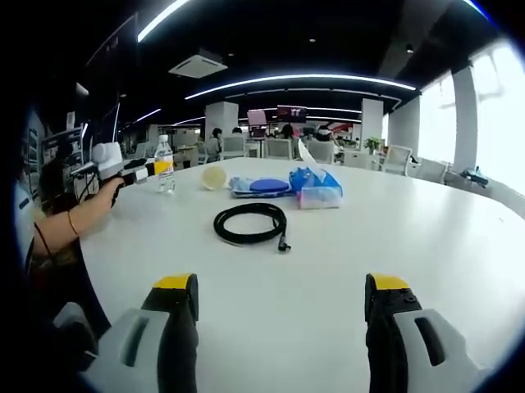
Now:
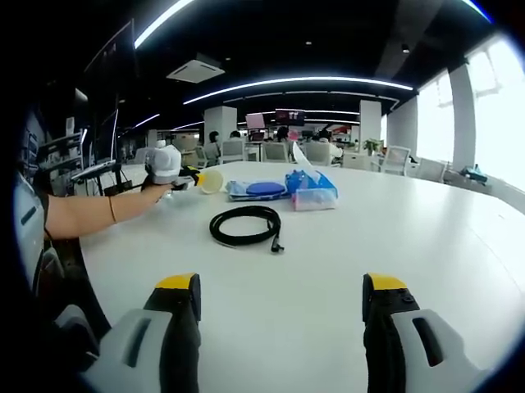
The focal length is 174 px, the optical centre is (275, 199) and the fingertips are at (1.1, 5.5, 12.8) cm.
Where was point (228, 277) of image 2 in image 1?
[234, 276]
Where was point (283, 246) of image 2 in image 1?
[290, 244]
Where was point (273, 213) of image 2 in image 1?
[278, 211]
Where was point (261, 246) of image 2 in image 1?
[267, 245]
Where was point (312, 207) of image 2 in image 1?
[316, 205]
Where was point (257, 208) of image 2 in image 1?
[262, 205]
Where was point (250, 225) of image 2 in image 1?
[256, 223]
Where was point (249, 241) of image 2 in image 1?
[255, 240]
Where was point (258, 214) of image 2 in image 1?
[263, 211]
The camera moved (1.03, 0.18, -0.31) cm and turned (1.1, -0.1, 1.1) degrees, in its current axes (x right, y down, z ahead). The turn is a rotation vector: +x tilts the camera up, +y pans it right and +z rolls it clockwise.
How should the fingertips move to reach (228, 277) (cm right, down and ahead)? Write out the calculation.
In image 1: (234, 276)
Lens distortion: small
Corrected for the turn = (234, 276) rotated by (-1.1, 0.1, -1.1) degrees = (235, 281)
Disparity in x = 235 − 228 = 7 px, too small to triangulate
Depth ≈ 18.7 cm
Right of the camera ≈ -5.7 cm
Down from the camera ≈ 9.2 cm
Offset = (right, down, depth) − fingertips = (-5.7, 9.2, 18.7) − (1.1, 5.5, 12.8) = (-6.8, 3.7, 5.9) cm
Between the fingers? no
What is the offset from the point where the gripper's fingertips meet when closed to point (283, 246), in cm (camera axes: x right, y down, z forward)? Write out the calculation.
In image 1: (290, 244)
Lens distortion: small
Corrected for the turn = (290, 244) rotated by (-1.1, 0.1, -1.1) degrees = (291, 247)
Disparity in x = 291 − 283 = 8 px, too small to triangulate
Depth ≈ 25.2 cm
Right of the camera = (x − centre x) × depth / focal length = (283 − 275) × 25.2 / 174 = 1.2 cm
Down from the camera = (y − centre y) × depth / focal length = (246 − 199) × 25.2 / 174 = 6.8 cm
Offset = (right, down, depth) − fingertips = (1.2, 6.8, 25.2) − (1.1, 5.5, 12.8) = (0.1, 1.3, 12.4) cm
Between the fingers? no
